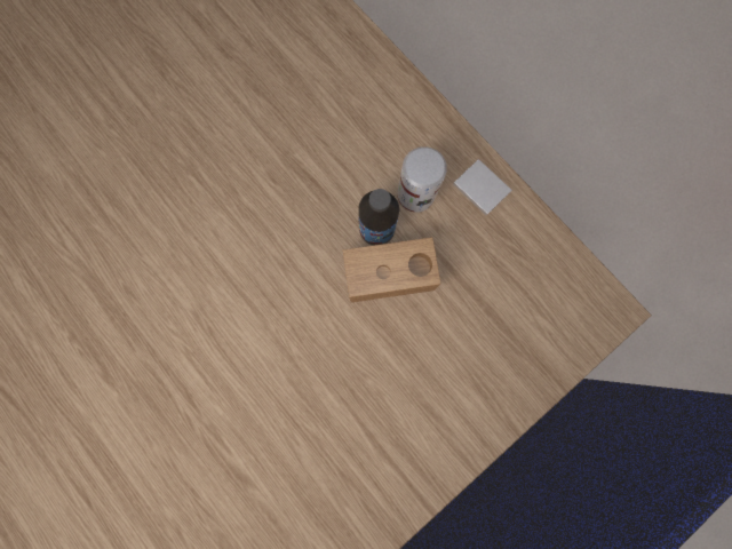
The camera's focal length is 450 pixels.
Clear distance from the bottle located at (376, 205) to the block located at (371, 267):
0.6 inches
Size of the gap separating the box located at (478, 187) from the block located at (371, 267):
4.5 inches
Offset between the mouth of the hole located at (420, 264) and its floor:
1.1 inches
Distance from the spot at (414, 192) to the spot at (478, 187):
5.9 inches
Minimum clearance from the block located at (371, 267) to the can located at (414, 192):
2.5 inches
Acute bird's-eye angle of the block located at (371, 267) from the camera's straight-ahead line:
81 deg
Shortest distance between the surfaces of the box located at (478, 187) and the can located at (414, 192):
1.4 inches
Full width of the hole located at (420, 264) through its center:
1.5 inches
